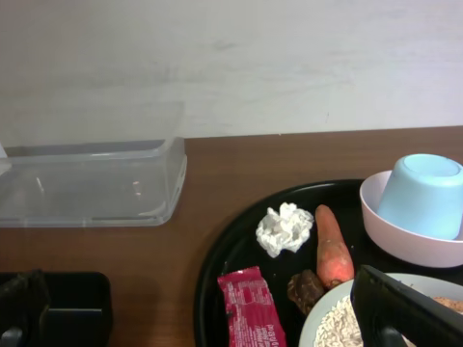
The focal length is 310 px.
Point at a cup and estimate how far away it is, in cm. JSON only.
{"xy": [422, 196], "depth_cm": 28.3}
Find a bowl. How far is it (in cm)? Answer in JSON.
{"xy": [433, 250], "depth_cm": 27.9}
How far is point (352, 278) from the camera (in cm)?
27.4
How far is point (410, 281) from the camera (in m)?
0.268
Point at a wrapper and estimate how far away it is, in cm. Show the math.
Pixel: (252, 308)
Edge pixels: (227, 314), (274, 305)
Apparent span = sqrt((274 - 227)**2 + (314 - 305)**2) = 48 px
Actual span ~ 4.1 cm
Depth = focal length * actual span / apparent span = 310 * 4.1 / 48 = 26.5 cm
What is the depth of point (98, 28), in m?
0.549
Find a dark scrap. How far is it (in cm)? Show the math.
Pixel: (308, 288)
Edge pixels: (294, 301), (317, 277)
Apparent span = sqrt((317 - 294)**2 + (301 - 277)**2) = 33 px
Actual span ~ 3.0 cm
Depth = focal length * actual span / apparent span = 310 * 3.0 / 33 = 28.2 cm
